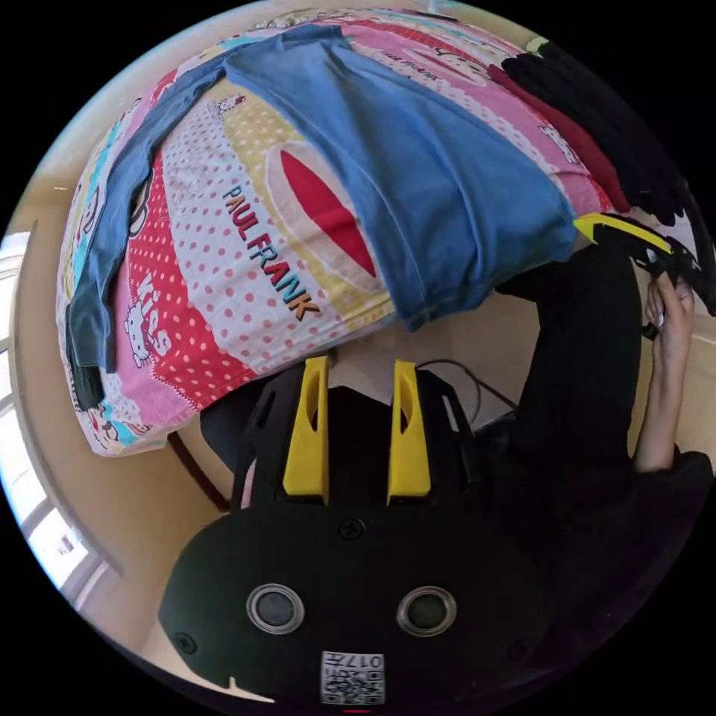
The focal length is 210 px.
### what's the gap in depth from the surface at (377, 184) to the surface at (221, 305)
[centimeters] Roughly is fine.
4 centimetres

